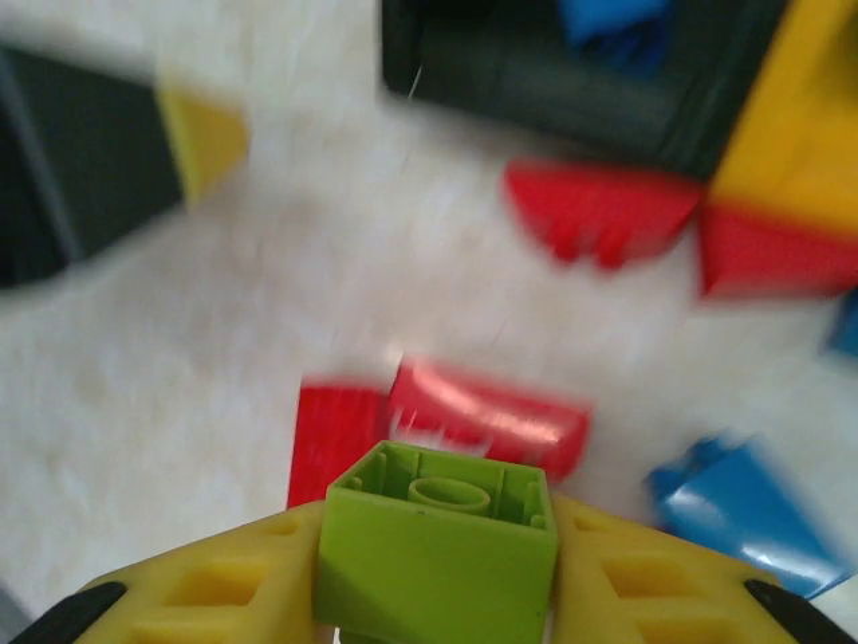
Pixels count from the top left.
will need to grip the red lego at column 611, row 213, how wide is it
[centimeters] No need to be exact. Probably around 3 cm.
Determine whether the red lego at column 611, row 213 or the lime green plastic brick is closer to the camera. The lime green plastic brick, I think.
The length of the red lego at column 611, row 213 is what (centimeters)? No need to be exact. Estimated 5 cm.
